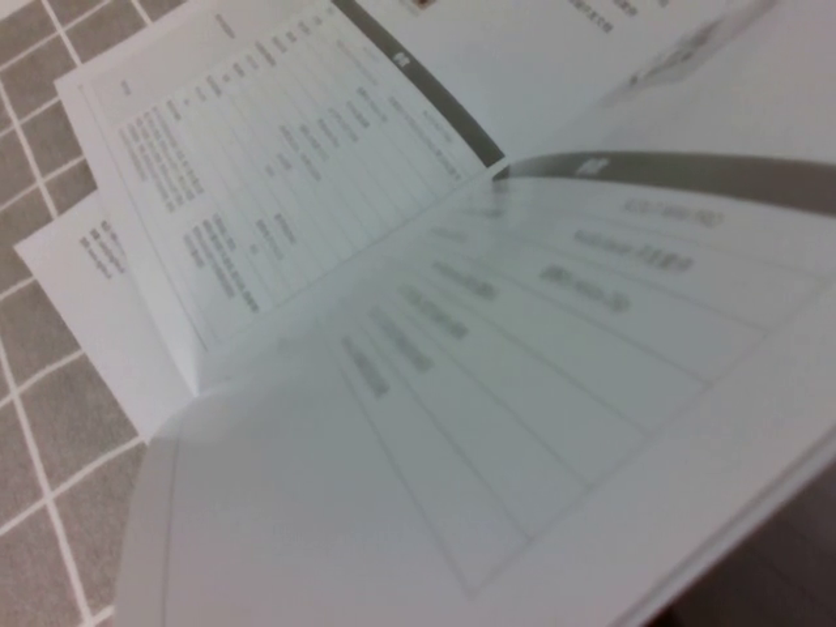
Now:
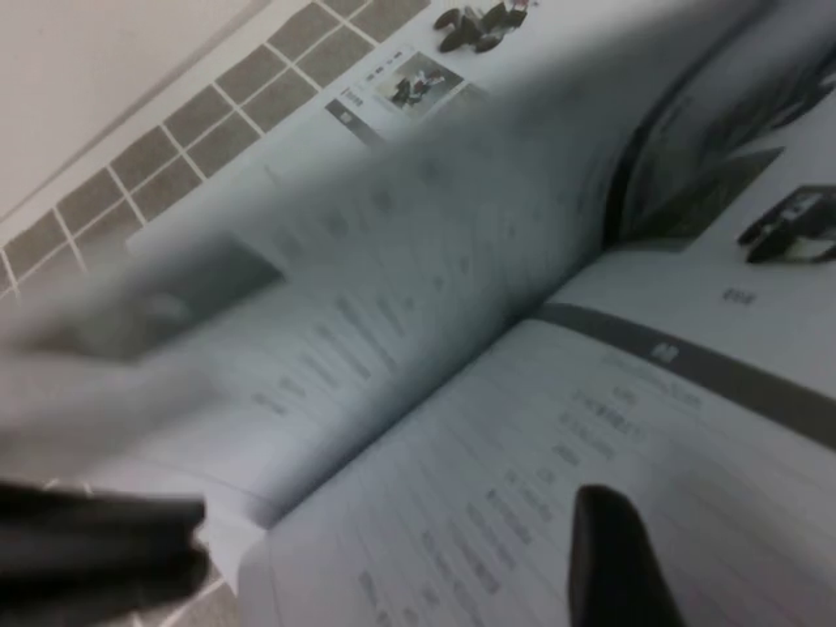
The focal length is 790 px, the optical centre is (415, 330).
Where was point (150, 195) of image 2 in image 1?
[89, 32]
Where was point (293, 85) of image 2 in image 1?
out of view
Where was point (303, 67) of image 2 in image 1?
out of view
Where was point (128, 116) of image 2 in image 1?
out of view
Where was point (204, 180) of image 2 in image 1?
[150, 22]
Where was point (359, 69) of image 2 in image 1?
out of view
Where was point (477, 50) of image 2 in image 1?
out of view
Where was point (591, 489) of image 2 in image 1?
on the gripper
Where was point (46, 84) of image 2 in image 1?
out of view
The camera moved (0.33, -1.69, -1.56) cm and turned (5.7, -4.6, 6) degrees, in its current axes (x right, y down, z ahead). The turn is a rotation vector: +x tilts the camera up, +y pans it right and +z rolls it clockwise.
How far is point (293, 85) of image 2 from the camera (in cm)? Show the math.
In image 1: out of view, so can't triangulate
Depth ~ 43.0 cm
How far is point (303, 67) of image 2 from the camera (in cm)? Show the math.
In image 1: out of view, so can't triangulate
Depth ~ 43.5 cm
